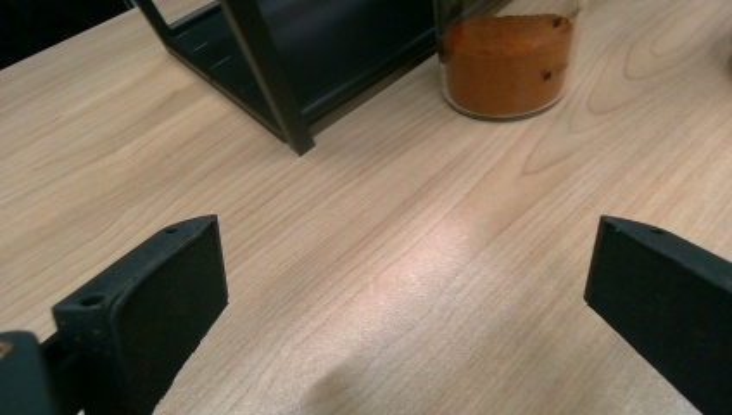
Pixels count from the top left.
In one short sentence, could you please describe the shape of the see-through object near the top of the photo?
It is cylindrical, with a rounded base.
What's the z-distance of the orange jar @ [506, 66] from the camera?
16.5 centimeters
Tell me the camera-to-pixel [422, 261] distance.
14.7 centimeters
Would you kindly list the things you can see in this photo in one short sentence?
I can see two dark gripper fingers, a black-framed rack or stand, and a clear container of reddish-brown powder on a light wooden surface.
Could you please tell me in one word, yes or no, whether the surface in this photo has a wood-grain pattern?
Yes
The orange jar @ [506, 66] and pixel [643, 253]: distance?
11.6 centimeters
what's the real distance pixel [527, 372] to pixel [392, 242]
6.7 centimeters
